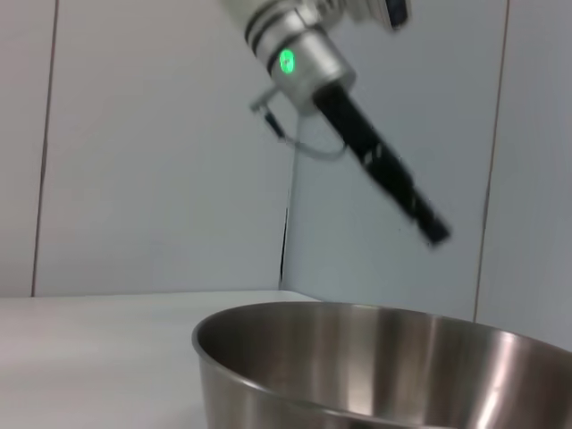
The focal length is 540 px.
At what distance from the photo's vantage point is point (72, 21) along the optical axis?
0.735 m

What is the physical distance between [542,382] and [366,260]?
0.514 meters

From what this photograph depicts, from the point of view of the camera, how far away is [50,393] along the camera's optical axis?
1.442 ft

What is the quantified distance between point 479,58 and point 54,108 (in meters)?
0.560

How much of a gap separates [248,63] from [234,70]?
0.029 m

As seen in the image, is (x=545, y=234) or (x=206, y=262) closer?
(x=545, y=234)

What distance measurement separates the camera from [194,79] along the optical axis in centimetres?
83.3

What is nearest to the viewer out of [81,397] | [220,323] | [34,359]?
[220,323]

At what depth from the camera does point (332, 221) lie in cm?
88.9

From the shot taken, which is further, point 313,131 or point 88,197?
point 313,131

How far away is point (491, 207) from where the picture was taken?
0.667m

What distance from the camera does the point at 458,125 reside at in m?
0.705

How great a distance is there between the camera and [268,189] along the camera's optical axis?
93.2 centimetres

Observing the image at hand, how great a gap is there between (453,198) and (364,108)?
217 millimetres

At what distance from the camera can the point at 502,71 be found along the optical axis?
65.9cm

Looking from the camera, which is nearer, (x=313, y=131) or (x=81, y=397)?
(x=81, y=397)

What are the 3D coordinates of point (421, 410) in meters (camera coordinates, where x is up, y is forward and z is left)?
(-0.126, 0.353, -0.084)

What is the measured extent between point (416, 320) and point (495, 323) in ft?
1.066

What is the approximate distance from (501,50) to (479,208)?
19.3cm

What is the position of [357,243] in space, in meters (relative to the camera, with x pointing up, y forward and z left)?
(-0.043, 0.845, -0.102)

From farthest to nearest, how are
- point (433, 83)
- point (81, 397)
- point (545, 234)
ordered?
point (433, 83)
point (545, 234)
point (81, 397)

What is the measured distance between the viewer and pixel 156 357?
545 mm

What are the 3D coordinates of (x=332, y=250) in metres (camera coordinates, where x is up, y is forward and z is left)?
(-0.058, 0.891, -0.066)
